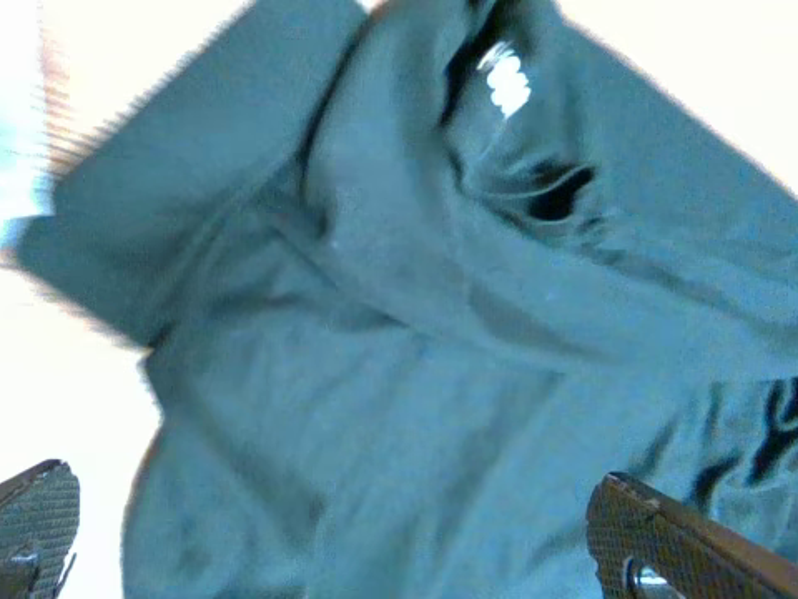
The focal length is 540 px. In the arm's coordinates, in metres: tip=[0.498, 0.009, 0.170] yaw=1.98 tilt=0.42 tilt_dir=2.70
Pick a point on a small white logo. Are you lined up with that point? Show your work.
Small white logo: at (507, 82)
Where the gripper would land: (220, 305)
Gap right in the image ≈ 0.149 m
Gap up in the image ≈ 0.112 m
Image right, in the arm's axes = (cos(yaw), sin(yaw)) = (cos(1.98), sin(1.98)) = (-0.398, 0.917)
Image up, in the arm's axes = (-sin(yaw), cos(yaw)) = (-0.917, -0.398)
Move = gap right * image right + gap up * image up = 0.149 * (-0.398, 0.917) + 0.112 * (-0.917, -0.398) = (-0.162, 0.092) m
Target = tip + move = (0.498, 0.009) + (-0.162, 0.092) = (0.336, 0.101) m
Distance to move = sqrt((-0.162)^2 + 0.092^2) = 0.186 m
Lined up (within 0.02 m)? 0.186 >= 0.02, so no
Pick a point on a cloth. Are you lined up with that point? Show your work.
Cloth: at (477, 293)
Where the gripper would land: (220, 305)
Gap right in the image ≈ 0.140 m
Gap up in the image ≈ 0.000 m
Image right, in the arm's axes = (cos(yaw), sin(yaw)) = (cos(1.98), sin(1.98)) = (-0.398, 0.917)
Image up, in the arm's axes = (-sin(yaw), cos(yaw)) = (-0.917, -0.398)
Move = gap right * image right + gap up * image up = 0.140 * (-0.398, 0.917) + 0.000 * (-0.917, -0.398) = (-0.056, 0.128) m
Target = tip + move = (0.498, 0.009) + (-0.056, 0.128) = (0.442, 0.137) m
Distance to move = sqrt((-0.056)^2 + 0.128^2) = 0.140 m
Lined up (within 0.02 m)? 0.140 >= 0.02, so no
